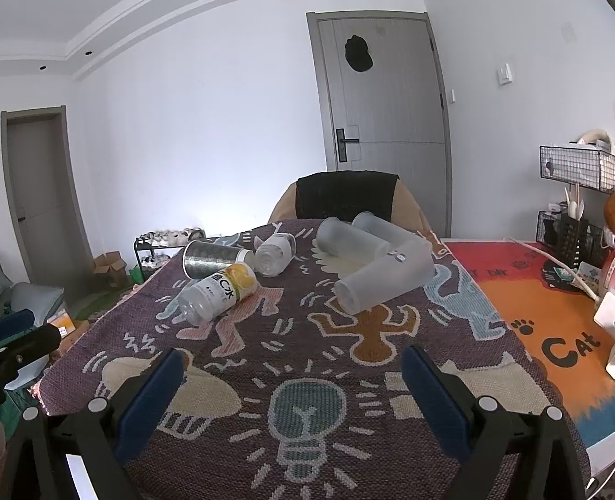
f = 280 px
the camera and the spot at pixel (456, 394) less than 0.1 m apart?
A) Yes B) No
A)
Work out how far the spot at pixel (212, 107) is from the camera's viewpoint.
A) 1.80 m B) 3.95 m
A)
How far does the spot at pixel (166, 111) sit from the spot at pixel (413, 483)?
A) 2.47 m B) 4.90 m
A)
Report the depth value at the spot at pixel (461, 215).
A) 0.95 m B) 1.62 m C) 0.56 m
B)
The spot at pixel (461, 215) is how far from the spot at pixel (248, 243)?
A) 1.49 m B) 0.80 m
A)
